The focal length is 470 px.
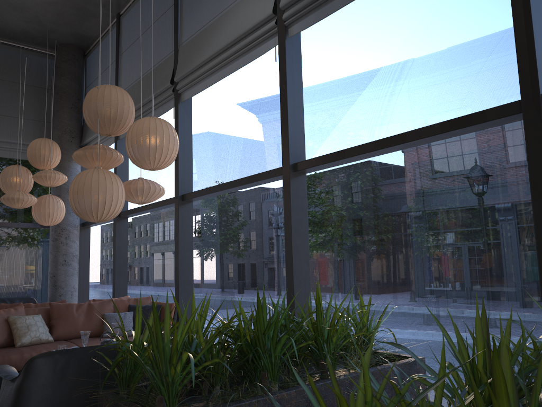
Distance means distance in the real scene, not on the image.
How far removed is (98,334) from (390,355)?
356 centimetres

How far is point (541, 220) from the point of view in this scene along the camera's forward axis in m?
2.49

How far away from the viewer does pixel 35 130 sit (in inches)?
342

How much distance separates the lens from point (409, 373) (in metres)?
2.86

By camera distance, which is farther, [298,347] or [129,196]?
[129,196]

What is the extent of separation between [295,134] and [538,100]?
208cm

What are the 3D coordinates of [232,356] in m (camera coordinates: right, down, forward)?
(-0.19, 0.76, 2.34)

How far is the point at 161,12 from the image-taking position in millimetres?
6500

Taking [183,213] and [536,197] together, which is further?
[183,213]

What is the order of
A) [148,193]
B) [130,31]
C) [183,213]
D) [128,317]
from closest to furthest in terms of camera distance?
[148,193] → [128,317] → [183,213] → [130,31]

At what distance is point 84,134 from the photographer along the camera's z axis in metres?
8.77

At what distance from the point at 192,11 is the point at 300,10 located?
2.14m

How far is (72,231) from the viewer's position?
27.5ft

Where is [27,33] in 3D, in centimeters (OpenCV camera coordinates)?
(-434, -302, 835)

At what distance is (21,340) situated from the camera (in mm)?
4717

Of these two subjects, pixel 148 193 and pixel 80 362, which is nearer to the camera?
pixel 80 362

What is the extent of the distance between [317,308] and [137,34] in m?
5.97

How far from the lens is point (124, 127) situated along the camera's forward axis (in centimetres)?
437

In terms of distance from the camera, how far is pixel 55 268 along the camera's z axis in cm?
821

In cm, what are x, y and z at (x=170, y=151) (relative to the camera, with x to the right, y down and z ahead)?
(-88, -45, 409)

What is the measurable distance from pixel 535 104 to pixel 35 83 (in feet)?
28.7

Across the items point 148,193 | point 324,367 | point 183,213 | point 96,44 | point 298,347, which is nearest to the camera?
point 298,347

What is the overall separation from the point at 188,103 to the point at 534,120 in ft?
14.1
